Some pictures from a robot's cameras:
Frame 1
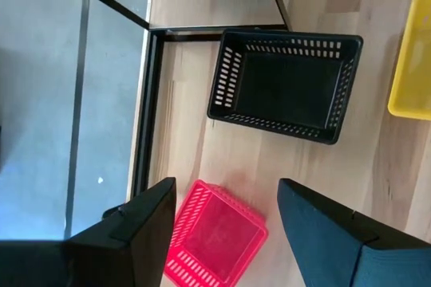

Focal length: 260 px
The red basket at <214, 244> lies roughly 320 mm from the fingertips.
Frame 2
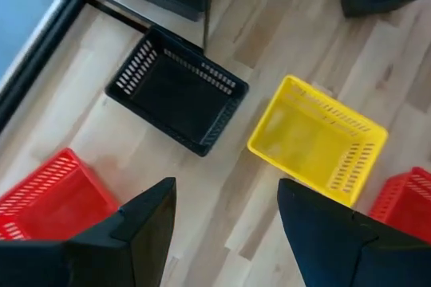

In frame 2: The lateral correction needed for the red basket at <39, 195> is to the left.
